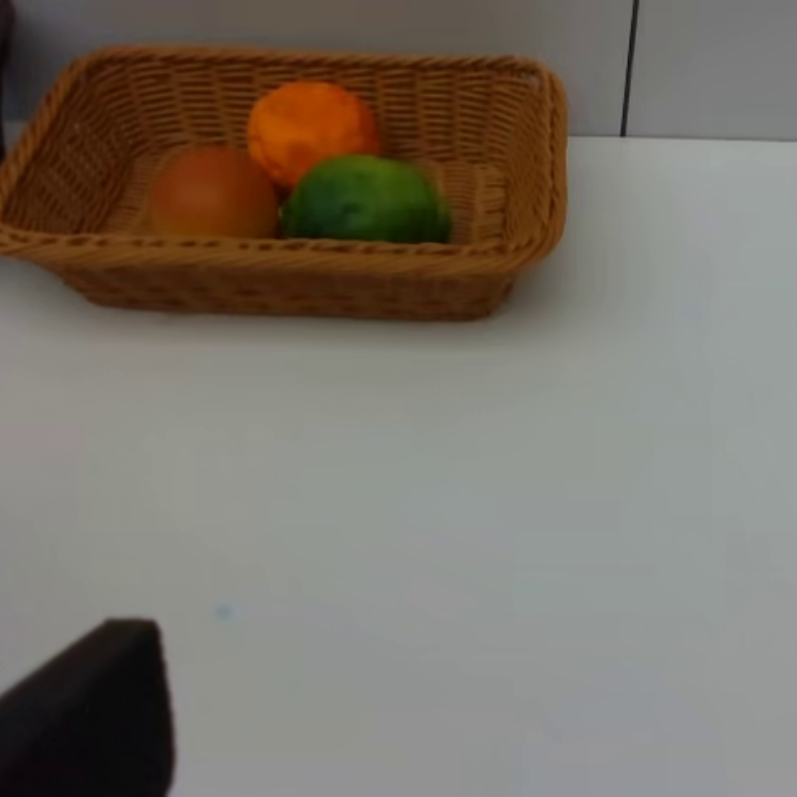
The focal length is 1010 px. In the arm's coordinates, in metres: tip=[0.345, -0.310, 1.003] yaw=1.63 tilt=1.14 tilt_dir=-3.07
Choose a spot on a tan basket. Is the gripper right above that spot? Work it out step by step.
Tan basket: pixel (283, 273)
Where the gripper would land: below the picture
Offset right in the picture: about -0.107 m
Offset up in the picture: about 0.324 m
Picture right, in the arm's axes = (cos(yaw), sin(yaw)) = (cos(1.63), sin(1.63)) = (-0.059, 0.998)
Picture up, in the arm's axes = (-sin(yaw), cos(yaw)) = (-0.998, -0.059)
Move = offset right * picture right + offset up * picture up = -0.107 * (-0.059, 0.998) + 0.324 * (-0.998, -0.059) = (-0.317, -0.126) m
New position = tip + move = (0.345, -0.310) + (-0.317, -0.126) = (0.028, -0.436) m
Distance to move = sqrt((-0.317)^2 + (-0.126)^2) = 0.341 m
Lined up (within 0.02 m)? 0.341 >= 0.02, so no
